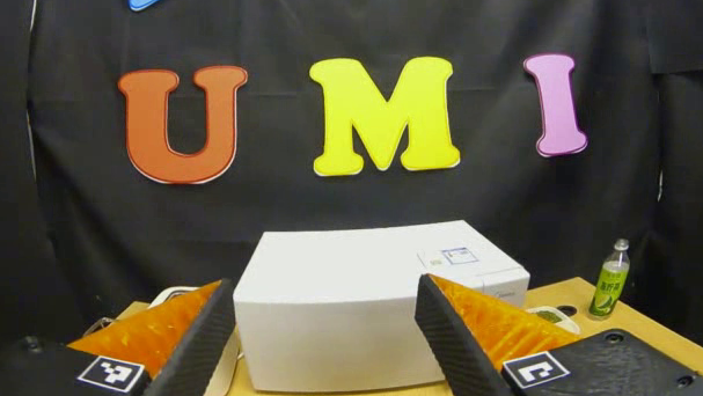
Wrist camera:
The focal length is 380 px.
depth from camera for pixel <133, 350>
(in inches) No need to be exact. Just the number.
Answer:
4
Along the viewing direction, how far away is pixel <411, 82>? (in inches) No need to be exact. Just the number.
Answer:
31
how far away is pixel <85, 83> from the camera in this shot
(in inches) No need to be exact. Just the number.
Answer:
26
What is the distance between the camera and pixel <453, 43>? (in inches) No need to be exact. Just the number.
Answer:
31
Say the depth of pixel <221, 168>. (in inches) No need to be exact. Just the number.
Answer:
30
